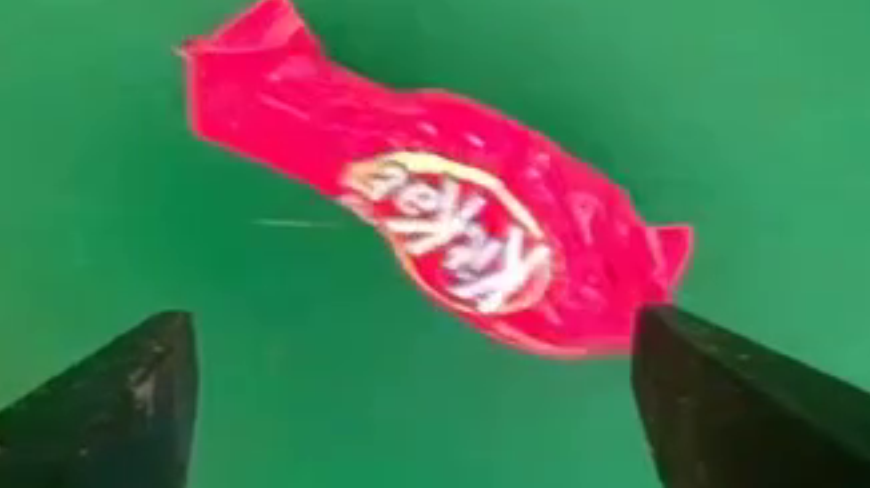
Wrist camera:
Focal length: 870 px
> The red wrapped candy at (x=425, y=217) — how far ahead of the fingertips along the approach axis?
roughly 0.025 metres
